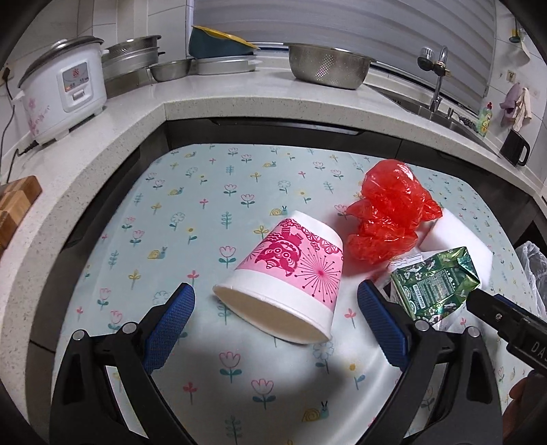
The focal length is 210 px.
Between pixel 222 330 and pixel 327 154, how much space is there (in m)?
0.297

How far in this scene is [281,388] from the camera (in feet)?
0.367

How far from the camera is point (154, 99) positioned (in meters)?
0.351

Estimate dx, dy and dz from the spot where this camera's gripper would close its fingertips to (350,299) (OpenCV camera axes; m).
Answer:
(0.064, 0.030, 0.030)

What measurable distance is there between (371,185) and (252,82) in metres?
0.435

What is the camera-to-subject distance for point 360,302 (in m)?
0.109

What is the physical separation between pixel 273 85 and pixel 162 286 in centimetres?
45.7

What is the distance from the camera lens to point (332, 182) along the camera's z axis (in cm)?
27.2

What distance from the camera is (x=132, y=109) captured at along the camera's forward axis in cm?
31.1

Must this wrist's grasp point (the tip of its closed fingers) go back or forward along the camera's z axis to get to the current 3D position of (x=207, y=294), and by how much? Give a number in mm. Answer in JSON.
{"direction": "forward", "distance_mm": 31}

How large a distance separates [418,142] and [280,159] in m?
0.327

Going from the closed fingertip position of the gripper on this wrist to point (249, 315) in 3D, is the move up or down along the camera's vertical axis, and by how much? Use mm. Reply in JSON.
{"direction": "down", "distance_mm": 29}

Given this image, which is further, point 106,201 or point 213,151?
point 213,151

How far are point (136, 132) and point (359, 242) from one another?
0.338 meters

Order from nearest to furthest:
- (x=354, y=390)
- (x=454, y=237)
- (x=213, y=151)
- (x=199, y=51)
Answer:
(x=354, y=390), (x=454, y=237), (x=213, y=151), (x=199, y=51)

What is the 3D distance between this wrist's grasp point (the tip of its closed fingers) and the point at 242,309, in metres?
0.033

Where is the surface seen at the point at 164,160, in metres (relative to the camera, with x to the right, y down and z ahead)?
(-0.183, -0.103, 0.307)

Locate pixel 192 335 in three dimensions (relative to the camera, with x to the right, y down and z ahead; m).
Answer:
(-0.062, 0.086, 0.135)

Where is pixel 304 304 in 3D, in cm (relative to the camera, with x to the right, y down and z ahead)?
(1.7, 4.5, 10.9)

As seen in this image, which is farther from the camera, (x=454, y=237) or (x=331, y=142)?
(x=331, y=142)

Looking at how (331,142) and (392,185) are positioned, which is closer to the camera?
(392,185)

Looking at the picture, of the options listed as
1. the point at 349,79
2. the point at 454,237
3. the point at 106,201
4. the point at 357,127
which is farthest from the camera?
the point at 349,79

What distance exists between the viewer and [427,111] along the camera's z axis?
683 mm

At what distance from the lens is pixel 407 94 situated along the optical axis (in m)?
0.725

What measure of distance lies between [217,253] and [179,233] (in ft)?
0.166

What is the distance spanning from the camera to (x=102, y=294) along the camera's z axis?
14.5 cm

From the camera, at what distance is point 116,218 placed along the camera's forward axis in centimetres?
21.6
